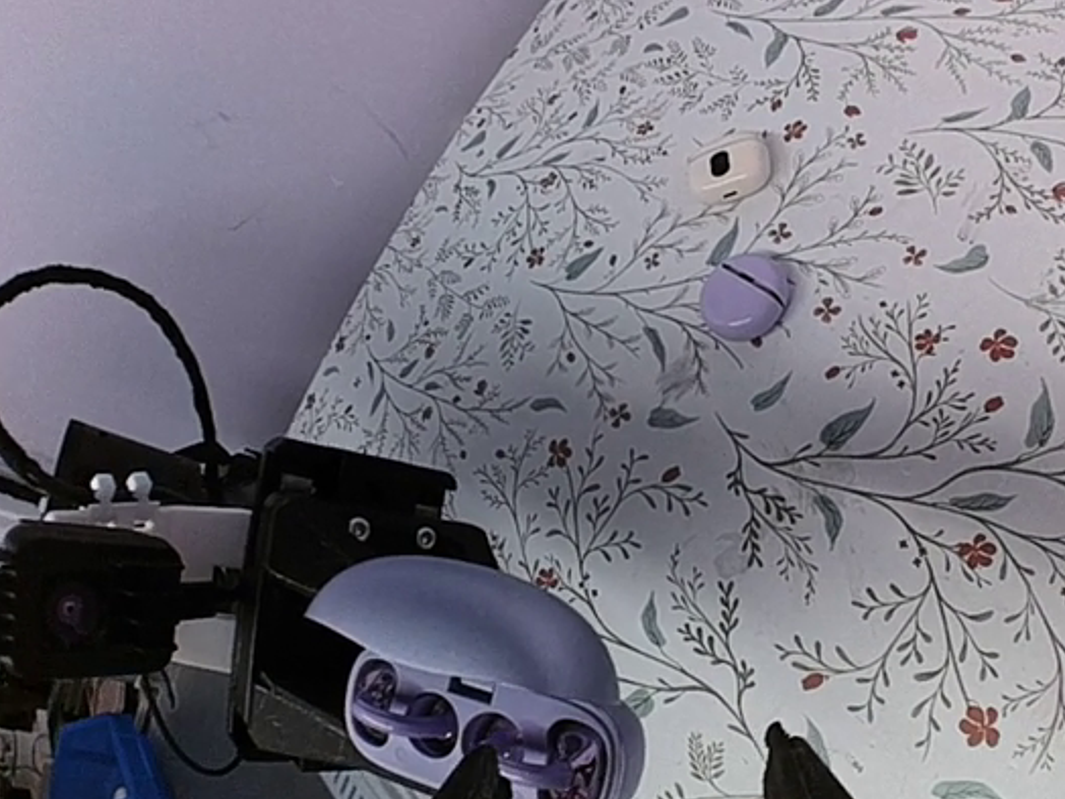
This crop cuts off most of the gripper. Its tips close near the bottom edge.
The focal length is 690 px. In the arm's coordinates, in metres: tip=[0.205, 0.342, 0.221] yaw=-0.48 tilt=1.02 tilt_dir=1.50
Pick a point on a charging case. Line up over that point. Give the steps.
Charging case: at (472, 661)
Going straight down, the gripper lands at: (916, 724)
Error right in the image ≈ -0.026 m
Error up in the image ≈ 0.018 m
Image right, in the arm's axes = (cos(yaw), sin(yaw)) = (cos(-0.48), sin(-0.48)) = (0.887, -0.462)
Image up, in the arm's axes = (-sin(yaw), cos(yaw)) = (0.462, 0.887)
Move = error right * image right + error up * image up = -0.026 * (0.887, -0.462) + 0.018 * (0.462, 0.887) = (-0.015, 0.028) m
Goal = tip + move = (0.205, 0.342) + (-0.015, 0.028) = (0.190, 0.370) m
Length of the move = sqrt((-0.015)^2 + 0.028^2) = 0.032 m
Lined up to begin with (within 0.02 m)? 0.032 >= 0.02, so no
